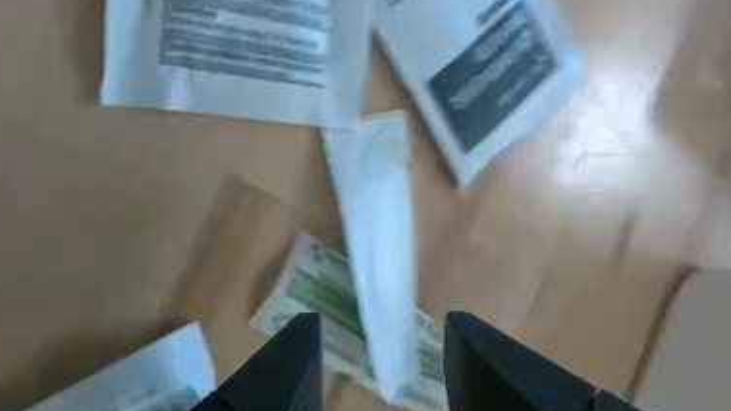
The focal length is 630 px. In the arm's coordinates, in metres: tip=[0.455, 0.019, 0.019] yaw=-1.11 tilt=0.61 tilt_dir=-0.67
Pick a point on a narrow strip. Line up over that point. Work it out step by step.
Narrow strip: at (373, 244)
Where the gripper would land: (315, 313)
Error right in the picture ≈ 0.012 m
Error up in the picture ≈ 0.014 m
Picture right, in the arm's axes = (cos(yaw), sin(yaw)) = (cos(-1.11), sin(-1.11)) = (0.445, -0.896)
Picture up, in the arm's axes = (-sin(yaw), cos(yaw)) = (0.896, 0.445)
Move = error right · picture right + error up · picture up = 0.012 · (0.445, -0.896) + 0.014 · (0.896, 0.445) = (0.018, -0.005) m
Target = tip + move = (0.455, 0.019) + (0.018, -0.005) = (0.473, 0.014) m
Distance to move = √(0.018² + (-0.005)²) = 0.019 m
Lined up already (within 0.02 m)? 0.019 < 0.02, so yes
